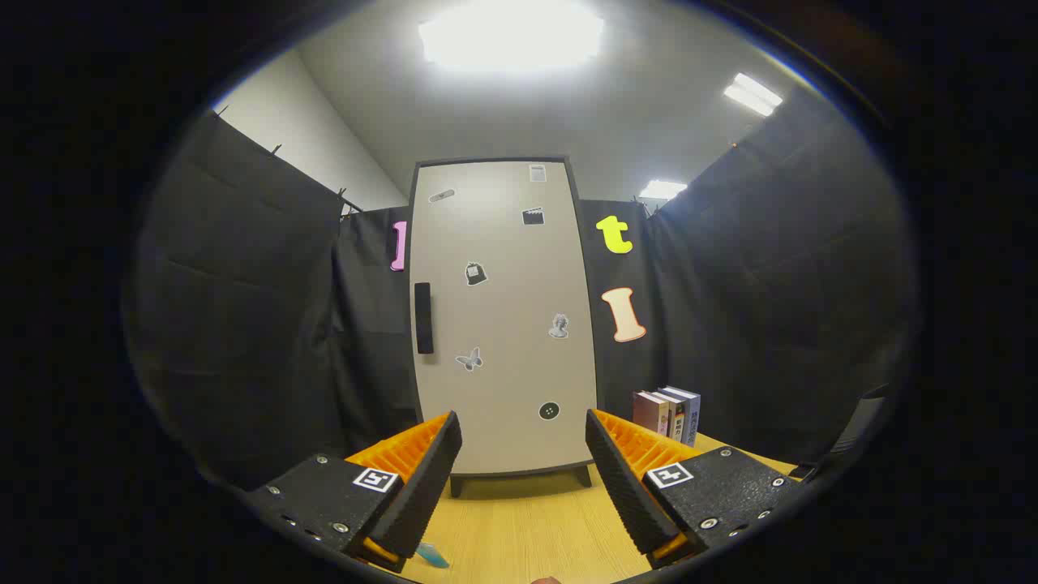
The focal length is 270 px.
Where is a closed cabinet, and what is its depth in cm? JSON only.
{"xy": [503, 324], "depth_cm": 49.3}
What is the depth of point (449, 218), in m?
0.519
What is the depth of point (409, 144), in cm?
200.2
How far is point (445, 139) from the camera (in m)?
2.011
